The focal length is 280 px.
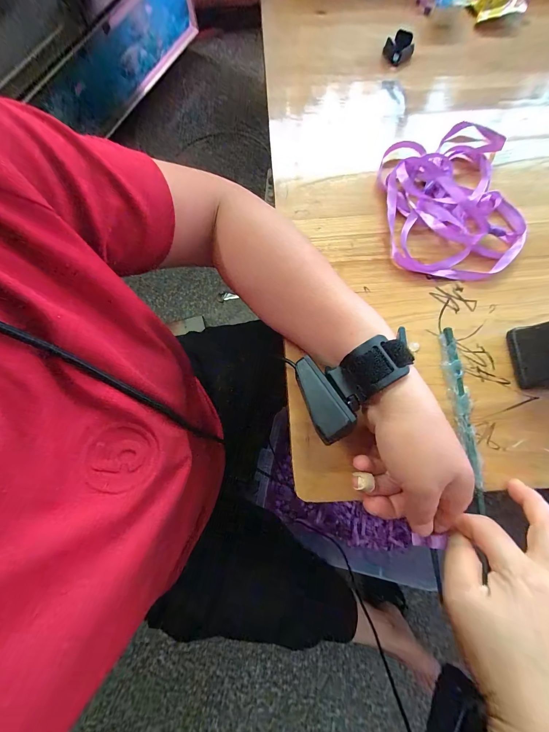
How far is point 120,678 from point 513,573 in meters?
1.12

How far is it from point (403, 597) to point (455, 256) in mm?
962

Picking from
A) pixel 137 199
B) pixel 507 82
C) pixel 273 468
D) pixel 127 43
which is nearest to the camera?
pixel 137 199

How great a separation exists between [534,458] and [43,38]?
2038mm

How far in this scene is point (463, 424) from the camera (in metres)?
0.26

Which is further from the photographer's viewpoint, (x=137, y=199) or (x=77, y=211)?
(x=137, y=199)

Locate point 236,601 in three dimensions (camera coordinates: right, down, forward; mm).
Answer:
(-74, 454, 547)

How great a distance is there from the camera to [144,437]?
0.22 metres

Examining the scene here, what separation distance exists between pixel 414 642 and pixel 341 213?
102.1 centimetres

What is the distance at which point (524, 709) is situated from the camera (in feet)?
0.48

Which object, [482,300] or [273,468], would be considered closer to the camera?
[482,300]

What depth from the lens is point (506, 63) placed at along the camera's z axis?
40.9cm

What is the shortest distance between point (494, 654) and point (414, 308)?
0.26 metres

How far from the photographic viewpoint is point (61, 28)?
43.29 inches

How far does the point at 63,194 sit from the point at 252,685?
1.18 meters

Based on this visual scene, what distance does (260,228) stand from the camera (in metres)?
0.25

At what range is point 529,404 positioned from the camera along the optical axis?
10.76 inches

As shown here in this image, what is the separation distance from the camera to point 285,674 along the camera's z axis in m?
0.80

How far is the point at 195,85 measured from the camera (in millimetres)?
1684

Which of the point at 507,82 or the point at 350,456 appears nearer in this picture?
the point at 350,456

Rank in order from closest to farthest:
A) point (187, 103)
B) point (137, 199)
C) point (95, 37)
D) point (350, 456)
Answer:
point (137, 199) → point (350, 456) → point (95, 37) → point (187, 103)

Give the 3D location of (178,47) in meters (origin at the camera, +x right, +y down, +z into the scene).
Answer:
(-0.552, -1.833, 1.630)

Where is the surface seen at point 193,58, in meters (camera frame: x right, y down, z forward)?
(-0.465, -1.758, 1.618)
